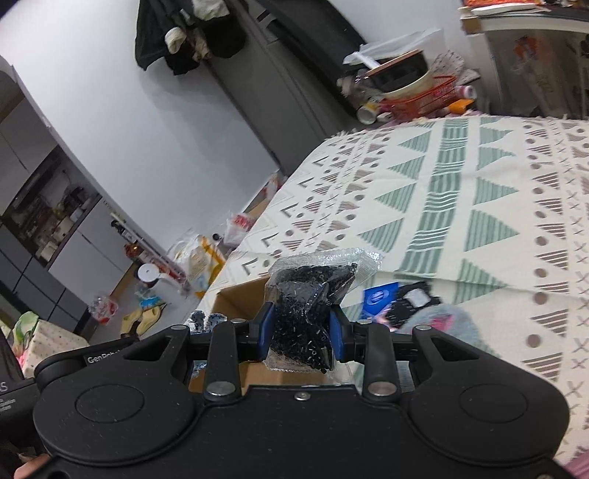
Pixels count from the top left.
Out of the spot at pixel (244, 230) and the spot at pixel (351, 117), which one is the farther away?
The more distant is the spot at pixel (244, 230).

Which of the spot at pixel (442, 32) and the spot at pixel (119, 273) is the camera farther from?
Farther: the spot at pixel (119, 273)

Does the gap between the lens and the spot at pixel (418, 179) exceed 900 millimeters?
No.

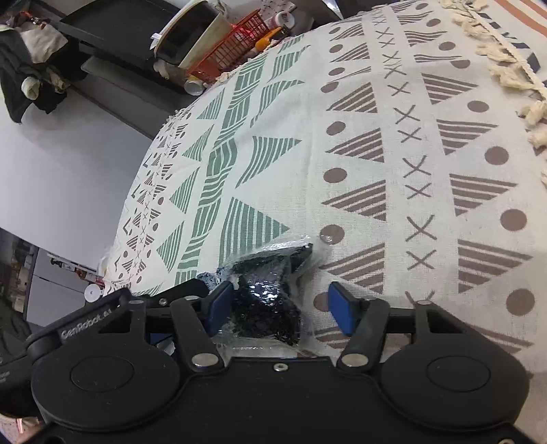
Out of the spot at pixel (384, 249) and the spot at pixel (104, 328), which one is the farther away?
The more distant is the spot at pixel (384, 249).

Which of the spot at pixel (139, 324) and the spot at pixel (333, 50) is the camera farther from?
Farther: the spot at pixel (333, 50)

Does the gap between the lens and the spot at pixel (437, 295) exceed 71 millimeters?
Yes.

